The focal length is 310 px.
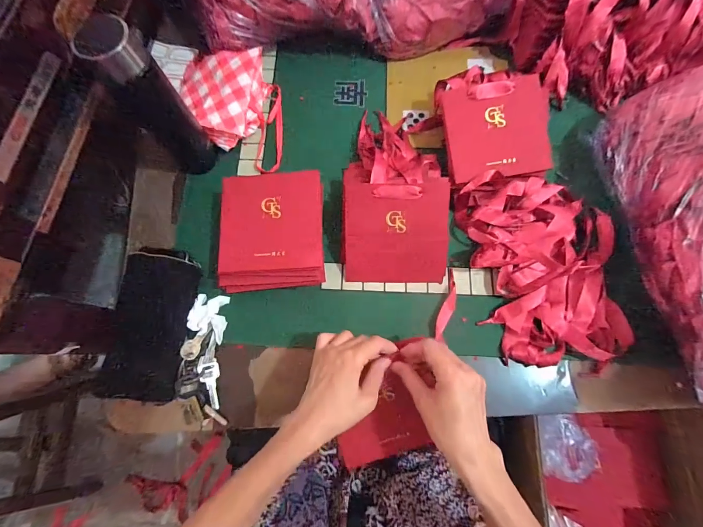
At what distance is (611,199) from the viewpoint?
18.00 inches

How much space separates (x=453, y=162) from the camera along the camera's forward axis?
46.1 cm

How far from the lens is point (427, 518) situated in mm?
425

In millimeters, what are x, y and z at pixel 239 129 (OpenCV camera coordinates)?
(-176, -209, 485)

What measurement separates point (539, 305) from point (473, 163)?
221 millimetres

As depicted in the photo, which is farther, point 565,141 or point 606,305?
point 565,141

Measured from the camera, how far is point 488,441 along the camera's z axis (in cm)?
30.7

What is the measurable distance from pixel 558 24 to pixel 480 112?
0.589ft

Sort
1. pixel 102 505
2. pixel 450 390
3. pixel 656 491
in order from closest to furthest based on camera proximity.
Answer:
pixel 450 390, pixel 656 491, pixel 102 505

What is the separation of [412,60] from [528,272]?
42.3 centimetres

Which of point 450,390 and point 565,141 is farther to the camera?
point 565,141

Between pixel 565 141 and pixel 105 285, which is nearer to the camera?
pixel 105 285

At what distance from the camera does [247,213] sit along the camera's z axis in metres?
0.423

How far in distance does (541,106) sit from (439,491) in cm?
58.1

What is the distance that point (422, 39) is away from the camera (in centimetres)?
53.2

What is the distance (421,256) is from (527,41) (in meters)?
0.407

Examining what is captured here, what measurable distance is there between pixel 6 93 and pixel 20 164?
0.203 ft

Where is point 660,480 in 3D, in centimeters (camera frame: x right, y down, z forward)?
(62.0, 43.8, 62.8)

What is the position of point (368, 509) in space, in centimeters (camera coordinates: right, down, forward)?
(2.3, 35.1, 43.7)

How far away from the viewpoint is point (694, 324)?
33.9 centimetres

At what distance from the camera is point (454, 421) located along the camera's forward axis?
0.979 feet

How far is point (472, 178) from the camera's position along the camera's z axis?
454 millimetres

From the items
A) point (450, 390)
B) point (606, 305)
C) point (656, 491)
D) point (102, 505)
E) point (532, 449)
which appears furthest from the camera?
point (102, 505)
